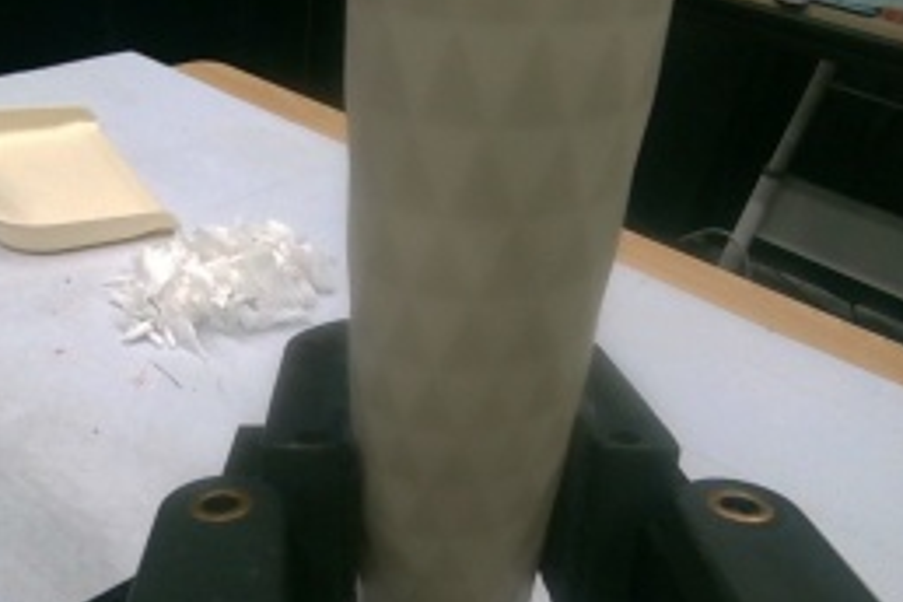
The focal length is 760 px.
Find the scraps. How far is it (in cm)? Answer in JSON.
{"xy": [218, 278], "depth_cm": 41.2}
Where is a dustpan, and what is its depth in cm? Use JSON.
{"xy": [54, 169], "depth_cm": 49.4}
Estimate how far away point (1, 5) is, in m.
1.27
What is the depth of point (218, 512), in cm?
7.3
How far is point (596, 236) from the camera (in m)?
0.06
